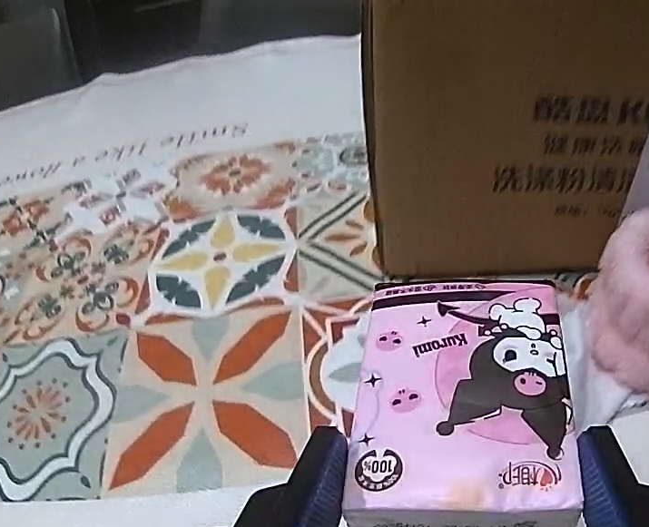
Please determine how far apart the glossy plastic-wrapped tissue pack at [463, 406] and point [103, 279] are. Use millimetres. Answer: ~259 millimetres
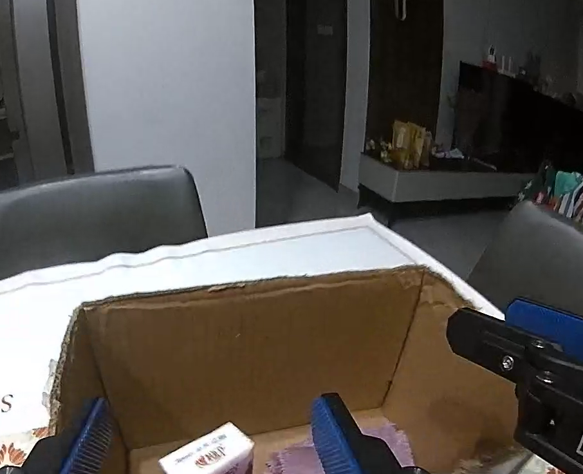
Please determine how far apart point [329, 100] and point [325, 239] are. Use millimetres. Answer: ~2545 millimetres
